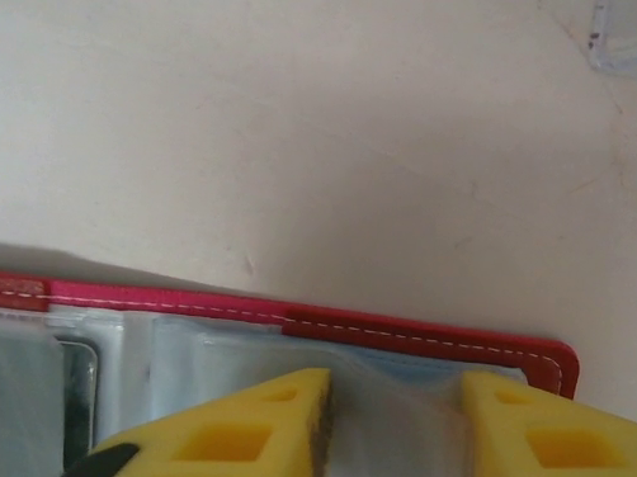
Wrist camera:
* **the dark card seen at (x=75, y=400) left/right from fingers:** Left 6.0 cm.
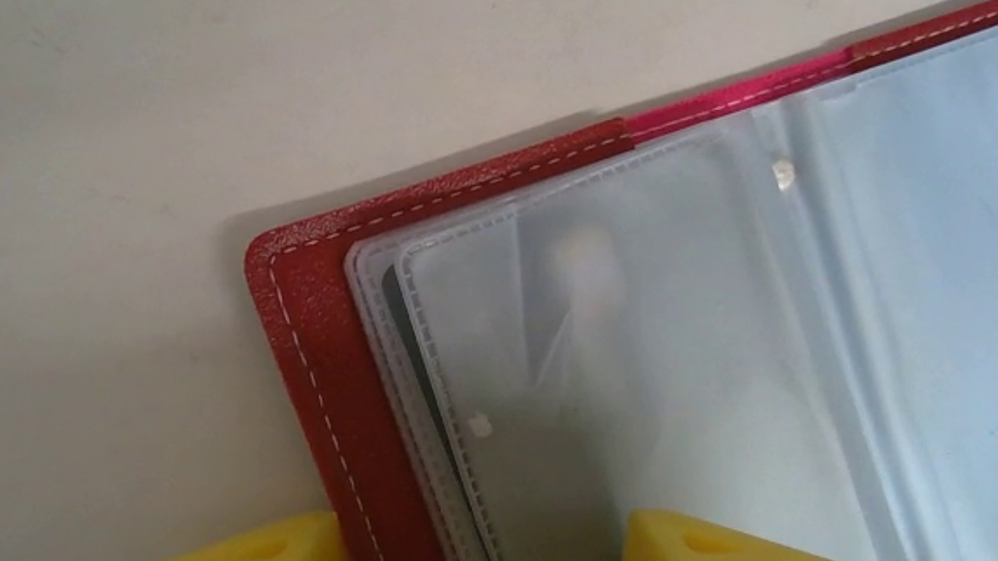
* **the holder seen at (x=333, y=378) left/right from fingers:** Left 2.1 cm.
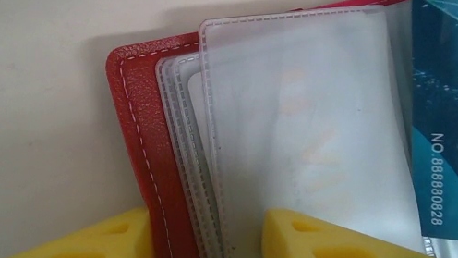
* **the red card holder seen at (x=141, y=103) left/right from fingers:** Left 1.7 cm.
